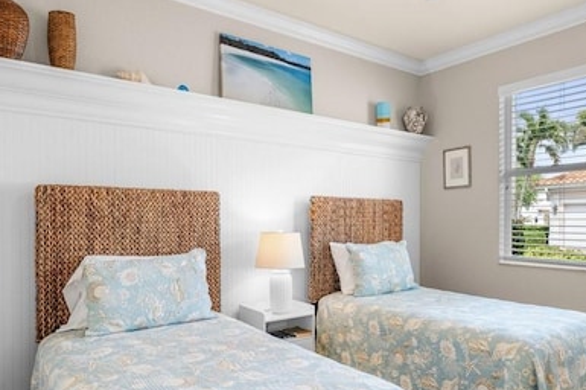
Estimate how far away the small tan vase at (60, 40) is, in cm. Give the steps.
Endpoints: (62, 10), (62, 68)
Real size ≈ 31.1 cm
Size in pixels = 68 - 10 = 58 px
Focal length ≈ 490 px
Depth = focal length × real size / size in pixels = 490 × 31.1 / 58 = 262.7 cm
